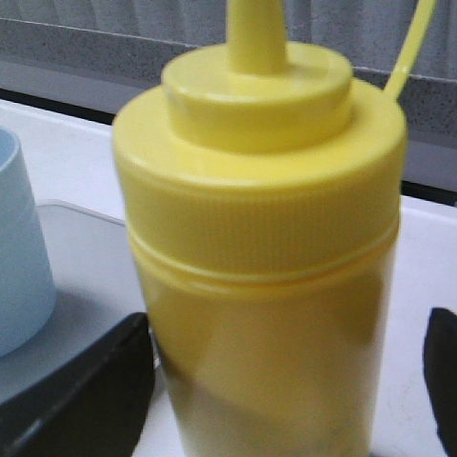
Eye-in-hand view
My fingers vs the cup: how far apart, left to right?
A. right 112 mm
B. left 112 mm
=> B. left 112 mm
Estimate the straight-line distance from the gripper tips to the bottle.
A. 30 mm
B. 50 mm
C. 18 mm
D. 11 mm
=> B. 50 mm
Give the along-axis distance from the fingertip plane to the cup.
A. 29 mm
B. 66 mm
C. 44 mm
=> B. 66 mm
